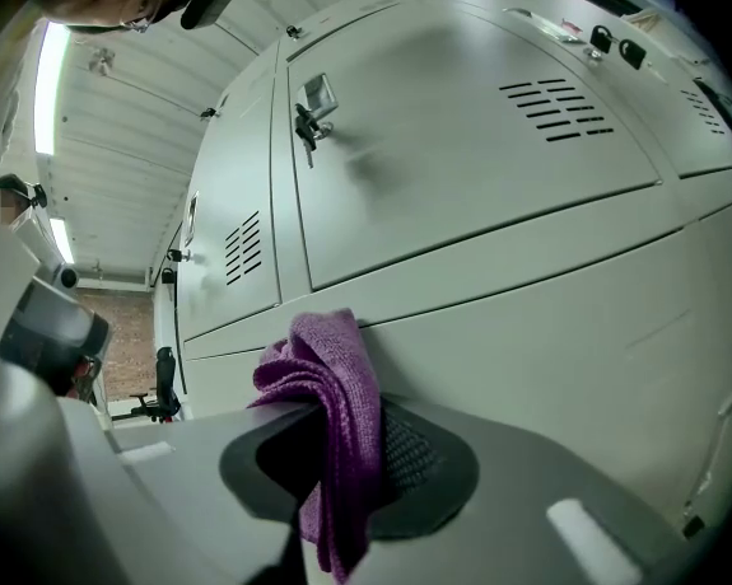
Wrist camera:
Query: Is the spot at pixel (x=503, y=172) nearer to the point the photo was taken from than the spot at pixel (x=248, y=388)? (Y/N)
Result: Y.
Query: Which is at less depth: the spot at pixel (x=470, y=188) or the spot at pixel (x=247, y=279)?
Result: The spot at pixel (x=470, y=188).
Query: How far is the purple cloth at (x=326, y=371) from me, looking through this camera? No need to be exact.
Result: 9 centimetres.
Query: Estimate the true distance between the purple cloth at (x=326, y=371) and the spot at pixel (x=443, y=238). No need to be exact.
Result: 9 centimetres.
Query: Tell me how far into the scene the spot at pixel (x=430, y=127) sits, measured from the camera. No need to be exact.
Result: 11 centimetres.
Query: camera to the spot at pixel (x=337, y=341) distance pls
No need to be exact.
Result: 10 centimetres.
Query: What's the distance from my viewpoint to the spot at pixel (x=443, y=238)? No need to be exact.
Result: 10 centimetres.
